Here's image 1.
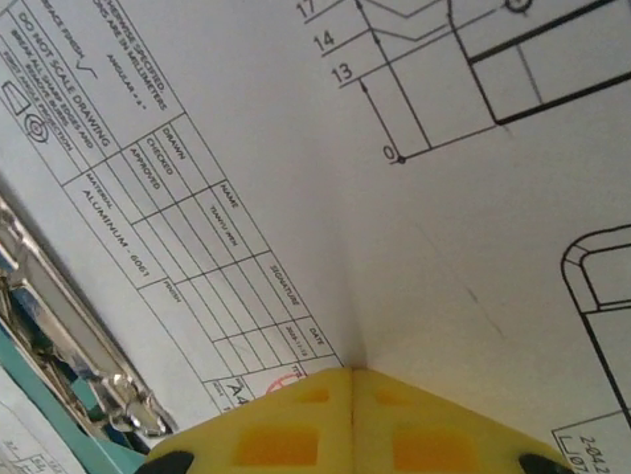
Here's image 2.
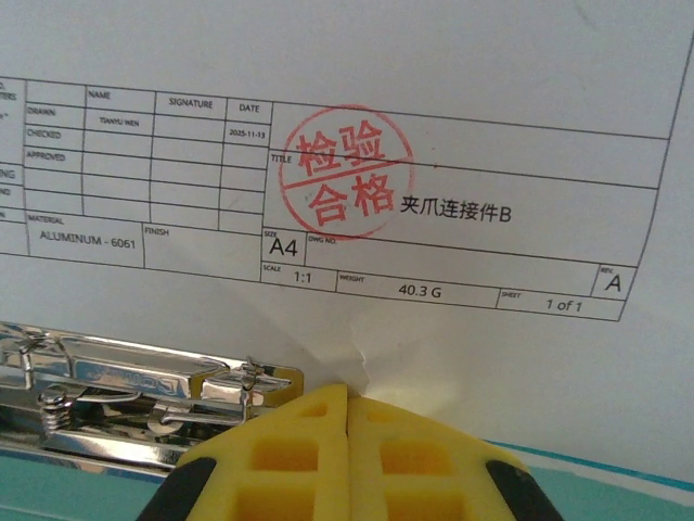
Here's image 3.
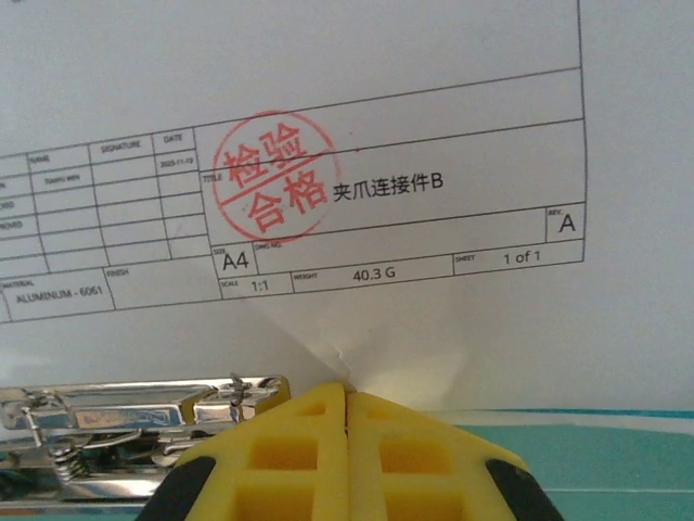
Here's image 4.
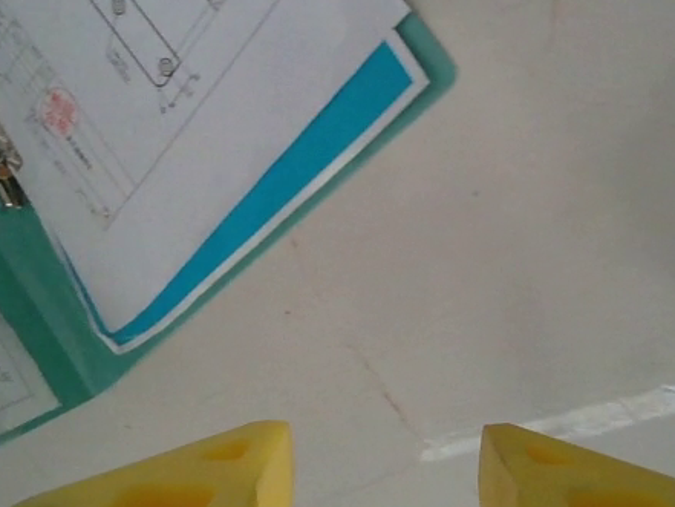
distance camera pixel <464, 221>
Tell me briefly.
Pixel <464, 221> lies at roughly 0.203 m from the camera.
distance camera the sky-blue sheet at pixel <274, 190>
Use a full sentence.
The sky-blue sheet at pixel <274, 190> lies at roughly 0.240 m from the camera.
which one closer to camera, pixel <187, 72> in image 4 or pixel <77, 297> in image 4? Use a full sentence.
When pixel <187, 72> in image 4 and pixel <77, 297> in image 4 are compared by distance to the camera, the closer is pixel <187, 72> in image 4.
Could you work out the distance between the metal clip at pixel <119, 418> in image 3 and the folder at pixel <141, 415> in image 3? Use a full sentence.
The folder at pixel <141, 415> in image 3 lies at a distance from the metal clip at pixel <119, 418> in image 3 of about 0.005 m.
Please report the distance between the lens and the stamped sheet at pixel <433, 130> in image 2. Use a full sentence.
The estimated depth of the stamped sheet at pixel <433, 130> in image 2 from the camera is 0.083 m.
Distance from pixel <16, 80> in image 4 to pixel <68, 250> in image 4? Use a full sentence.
The Euclidean distance from pixel <68, 250> in image 4 to pixel <16, 80> in image 4 measures 0.088 m.
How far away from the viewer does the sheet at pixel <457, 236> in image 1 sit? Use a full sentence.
The sheet at pixel <457, 236> in image 1 sits 0.068 m from the camera.
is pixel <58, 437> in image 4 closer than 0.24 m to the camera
nope
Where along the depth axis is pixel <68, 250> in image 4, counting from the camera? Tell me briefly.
Pixel <68, 250> in image 4 sits 0.315 m from the camera.
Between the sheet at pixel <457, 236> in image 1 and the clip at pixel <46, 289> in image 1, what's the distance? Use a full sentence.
The distance separating the sheet at pixel <457, 236> in image 1 and the clip at pixel <46, 289> in image 1 is roughly 0.088 m.
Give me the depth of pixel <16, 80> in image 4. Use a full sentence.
Pixel <16, 80> in image 4 has a depth from the camera of 0.305 m.
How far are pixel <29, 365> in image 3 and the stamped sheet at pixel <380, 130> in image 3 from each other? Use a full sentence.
The straight-line distance between pixel <29, 365> in image 3 and the stamped sheet at pixel <380, 130> in image 3 is 0.096 m.
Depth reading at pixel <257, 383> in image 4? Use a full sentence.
Looking through the camera, pixel <257, 383> in image 4 is about 0.271 m away.
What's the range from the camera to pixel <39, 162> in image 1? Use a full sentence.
Pixel <39, 162> in image 1 appears at a camera distance of 0.100 m.
